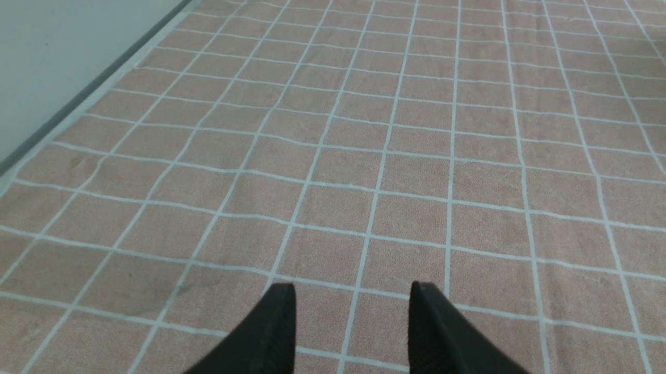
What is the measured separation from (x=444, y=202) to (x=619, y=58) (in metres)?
0.268

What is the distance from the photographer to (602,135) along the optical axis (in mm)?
347

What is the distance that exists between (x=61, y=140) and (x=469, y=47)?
353 mm

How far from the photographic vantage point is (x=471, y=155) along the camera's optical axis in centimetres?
32.8

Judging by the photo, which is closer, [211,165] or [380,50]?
[211,165]

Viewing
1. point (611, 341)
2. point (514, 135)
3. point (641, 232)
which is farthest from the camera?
point (514, 135)

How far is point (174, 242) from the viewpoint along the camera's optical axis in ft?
0.887

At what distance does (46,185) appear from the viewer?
0.304 metres

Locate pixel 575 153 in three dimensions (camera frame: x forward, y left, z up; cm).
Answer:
(33.0, -16.7, 2.8)

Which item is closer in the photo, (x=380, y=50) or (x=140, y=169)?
(x=140, y=169)

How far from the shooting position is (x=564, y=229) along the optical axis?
0.278 m

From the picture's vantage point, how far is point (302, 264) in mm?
259

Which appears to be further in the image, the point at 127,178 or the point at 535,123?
the point at 535,123

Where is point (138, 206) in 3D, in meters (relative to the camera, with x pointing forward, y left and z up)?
(0.291, 0.122, -0.009)

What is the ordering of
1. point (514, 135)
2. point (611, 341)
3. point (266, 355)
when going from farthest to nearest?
point (514, 135)
point (611, 341)
point (266, 355)

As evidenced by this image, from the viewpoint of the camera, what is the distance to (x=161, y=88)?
1.285 feet

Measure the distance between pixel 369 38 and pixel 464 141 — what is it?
0.572ft

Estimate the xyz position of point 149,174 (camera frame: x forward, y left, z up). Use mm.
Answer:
(313, 124, 12)

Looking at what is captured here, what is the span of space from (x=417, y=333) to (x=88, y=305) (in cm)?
19.5

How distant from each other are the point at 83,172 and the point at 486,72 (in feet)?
1.070

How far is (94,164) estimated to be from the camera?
320 millimetres

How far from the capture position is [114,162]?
0.322m

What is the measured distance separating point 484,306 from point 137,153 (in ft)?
0.809
